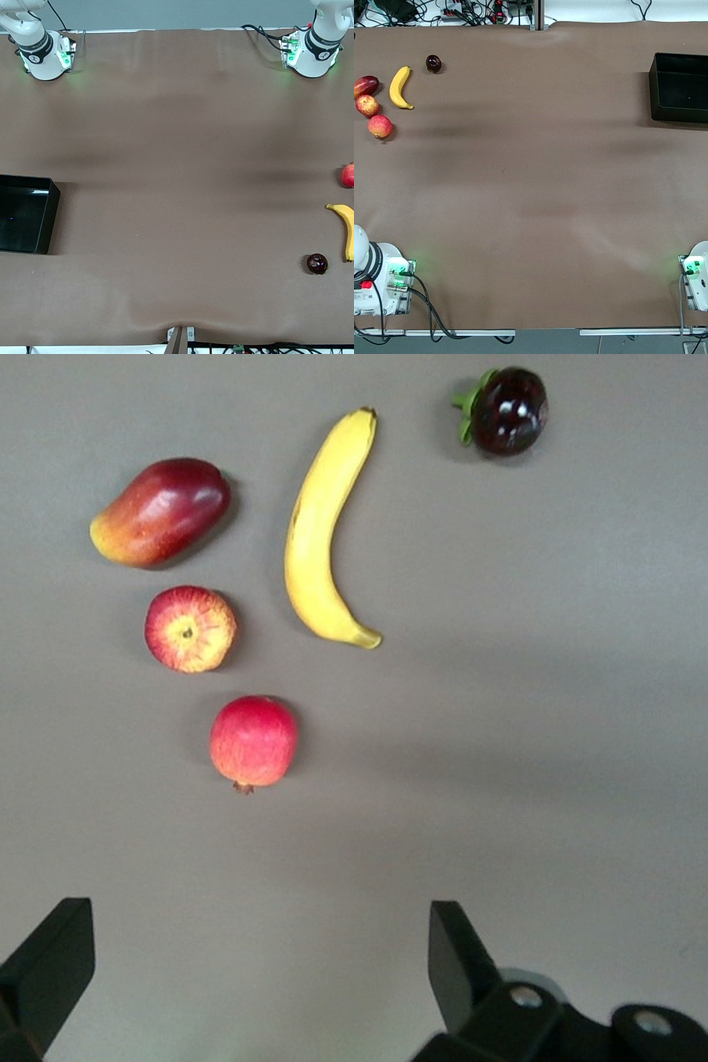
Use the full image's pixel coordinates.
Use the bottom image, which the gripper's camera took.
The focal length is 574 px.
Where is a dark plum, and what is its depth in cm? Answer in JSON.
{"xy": [509, 411], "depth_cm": 41.7}
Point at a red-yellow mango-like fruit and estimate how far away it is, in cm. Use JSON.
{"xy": [162, 510], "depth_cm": 44.7}
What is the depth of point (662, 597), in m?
0.491
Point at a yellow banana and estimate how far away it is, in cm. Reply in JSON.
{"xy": [321, 522], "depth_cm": 46.0}
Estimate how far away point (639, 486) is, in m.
0.470
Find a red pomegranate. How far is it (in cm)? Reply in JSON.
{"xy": [256, 741], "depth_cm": 47.8}
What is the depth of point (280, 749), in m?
0.485
